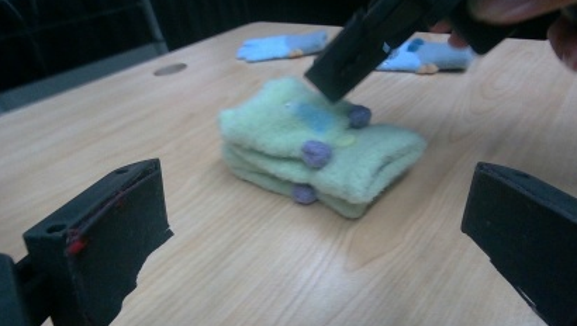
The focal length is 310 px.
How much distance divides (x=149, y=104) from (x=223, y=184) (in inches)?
7.65

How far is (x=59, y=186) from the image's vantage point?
23.7 centimetres

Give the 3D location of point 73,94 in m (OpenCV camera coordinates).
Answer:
(-0.297, -0.095, 0.417)

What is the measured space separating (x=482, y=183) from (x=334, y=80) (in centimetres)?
9.6

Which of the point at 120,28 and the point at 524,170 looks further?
the point at 120,28

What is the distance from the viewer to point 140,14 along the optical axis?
1513mm

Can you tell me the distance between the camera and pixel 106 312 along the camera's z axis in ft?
0.222

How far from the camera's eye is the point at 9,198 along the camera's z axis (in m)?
0.232

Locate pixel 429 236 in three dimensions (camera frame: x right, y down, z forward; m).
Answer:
(0.071, 0.037, 0.154)

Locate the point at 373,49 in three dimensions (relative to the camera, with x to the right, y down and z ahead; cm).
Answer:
(4.0, -5.3, 14.2)

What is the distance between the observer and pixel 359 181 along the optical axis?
0.510 feet

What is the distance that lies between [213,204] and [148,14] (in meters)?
1.672

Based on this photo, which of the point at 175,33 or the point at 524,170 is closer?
the point at 524,170

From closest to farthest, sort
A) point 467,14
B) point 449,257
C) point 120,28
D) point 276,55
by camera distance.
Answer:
point 467,14 → point 449,257 → point 276,55 → point 120,28

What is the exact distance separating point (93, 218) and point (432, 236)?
0.147 meters

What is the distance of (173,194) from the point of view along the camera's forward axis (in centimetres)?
20.9

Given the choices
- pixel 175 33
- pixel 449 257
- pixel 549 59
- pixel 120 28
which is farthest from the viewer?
pixel 175 33

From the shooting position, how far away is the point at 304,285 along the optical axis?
142 millimetres

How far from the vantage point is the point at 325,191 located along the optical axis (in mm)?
167

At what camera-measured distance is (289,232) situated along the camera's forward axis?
16.8 cm

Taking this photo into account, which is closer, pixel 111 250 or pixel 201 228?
pixel 111 250

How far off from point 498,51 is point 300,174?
305 mm

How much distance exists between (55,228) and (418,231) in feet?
0.496
